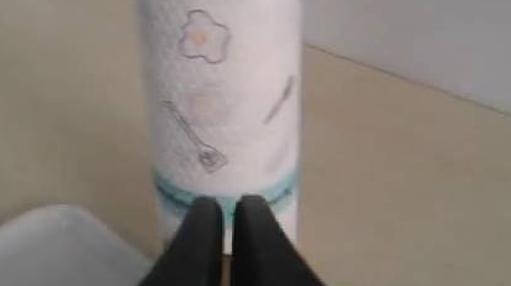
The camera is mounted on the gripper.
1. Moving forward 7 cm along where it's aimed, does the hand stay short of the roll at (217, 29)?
yep
